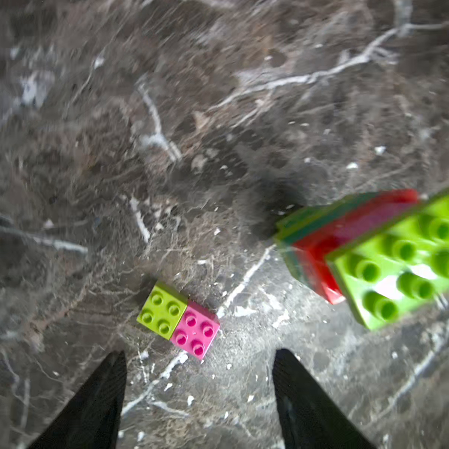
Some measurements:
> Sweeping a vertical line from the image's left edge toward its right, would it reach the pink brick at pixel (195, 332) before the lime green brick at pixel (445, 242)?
yes
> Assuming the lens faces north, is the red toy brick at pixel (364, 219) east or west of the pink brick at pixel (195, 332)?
east
